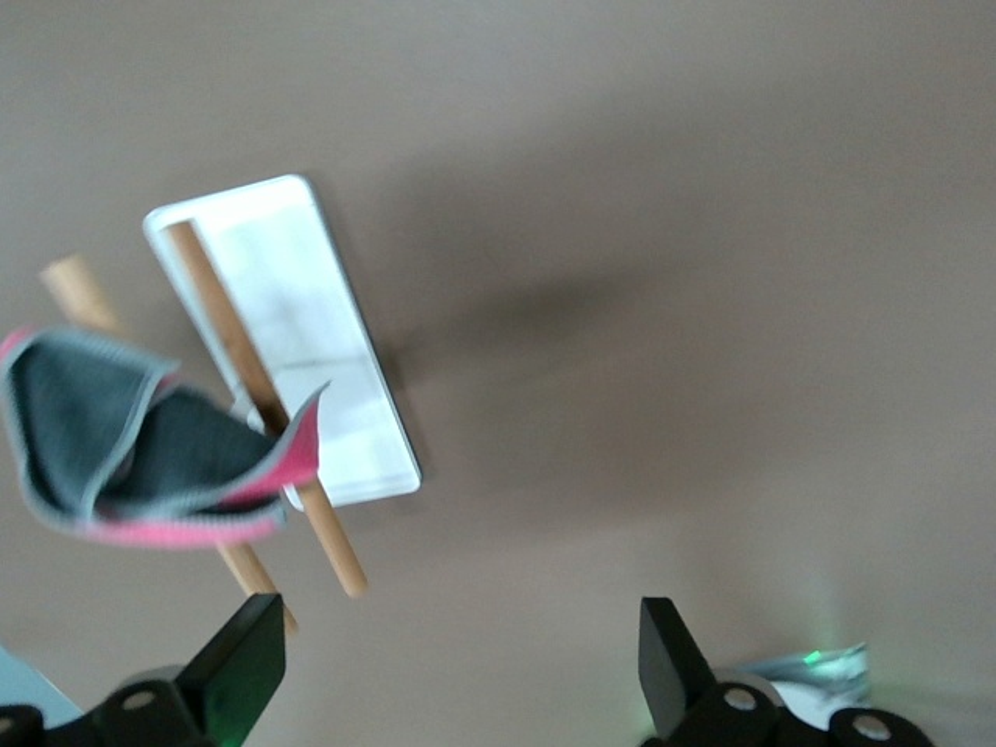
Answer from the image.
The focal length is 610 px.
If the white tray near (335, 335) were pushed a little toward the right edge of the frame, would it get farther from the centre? no
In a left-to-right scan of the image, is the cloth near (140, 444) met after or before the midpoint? before
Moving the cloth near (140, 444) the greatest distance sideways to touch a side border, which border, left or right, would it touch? right
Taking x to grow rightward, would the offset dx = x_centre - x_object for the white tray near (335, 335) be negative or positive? positive
